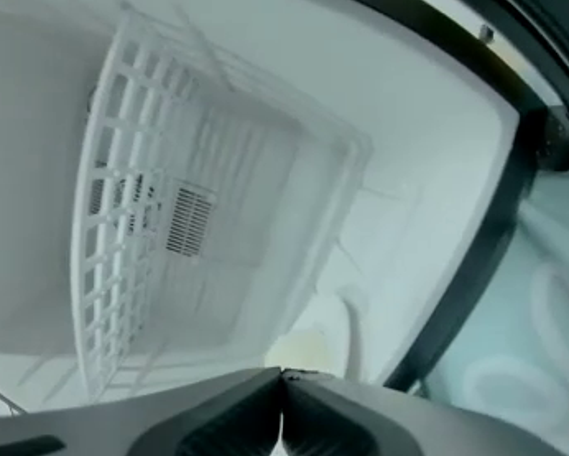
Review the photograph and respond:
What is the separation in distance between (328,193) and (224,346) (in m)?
0.275

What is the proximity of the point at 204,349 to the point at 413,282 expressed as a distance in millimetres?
316

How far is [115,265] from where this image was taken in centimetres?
19.5

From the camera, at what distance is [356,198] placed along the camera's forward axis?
241 mm

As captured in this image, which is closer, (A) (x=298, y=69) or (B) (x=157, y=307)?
(A) (x=298, y=69)

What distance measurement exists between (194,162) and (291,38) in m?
0.208

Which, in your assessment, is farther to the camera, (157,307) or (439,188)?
(157,307)

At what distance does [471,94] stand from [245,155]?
0.237 metres

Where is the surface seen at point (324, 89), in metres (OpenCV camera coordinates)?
(0.028, -0.096, 0.161)

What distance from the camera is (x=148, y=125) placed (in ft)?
0.573

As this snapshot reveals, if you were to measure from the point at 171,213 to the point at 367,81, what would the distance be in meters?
0.265

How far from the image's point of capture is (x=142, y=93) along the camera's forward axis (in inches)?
5.95

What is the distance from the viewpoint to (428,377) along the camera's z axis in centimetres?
13.6

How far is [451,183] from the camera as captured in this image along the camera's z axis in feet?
0.411

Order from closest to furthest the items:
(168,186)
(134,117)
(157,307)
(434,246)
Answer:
(434,246), (134,117), (168,186), (157,307)

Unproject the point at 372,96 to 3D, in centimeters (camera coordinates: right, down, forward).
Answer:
(5.3, -8.0, 13.8)

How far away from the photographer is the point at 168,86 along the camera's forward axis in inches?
6.98

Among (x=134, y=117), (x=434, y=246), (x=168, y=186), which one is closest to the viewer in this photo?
(x=434, y=246)

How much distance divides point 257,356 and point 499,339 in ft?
1.089

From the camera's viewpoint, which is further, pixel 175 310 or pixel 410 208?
pixel 175 310

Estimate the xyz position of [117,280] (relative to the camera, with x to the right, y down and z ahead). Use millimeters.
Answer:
(-157, 48, 204)

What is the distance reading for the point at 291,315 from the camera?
326 millimetres

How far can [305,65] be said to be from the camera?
0.136m
